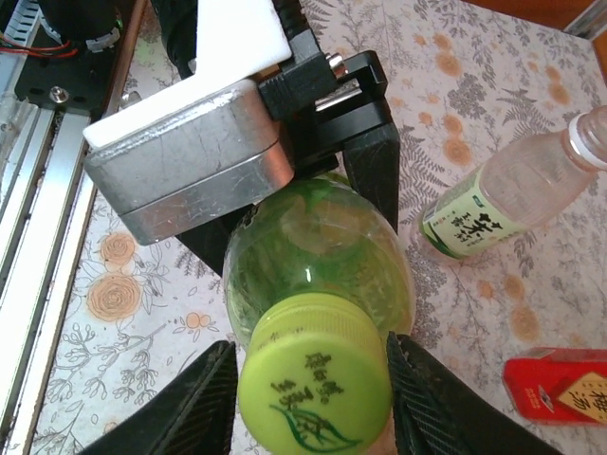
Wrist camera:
Prompt: The white cap at column 580, row 147 relative to the end effector axis, up/down, as seen from the wrist camera?
Response: up: 0.6 inches

Prompt: How far apart sideways are the gripper tips and the white cap at column 580, row 147, and in what direction?
Response: right: 6.7 inches

Prompt: hmm, the bottle at column 536, row 175... left of my hand or right?
Response: right

Prompt: my fingertips and the yellow-green cap at column 315, row 391: how far apart?
Response: about 0.8 inches

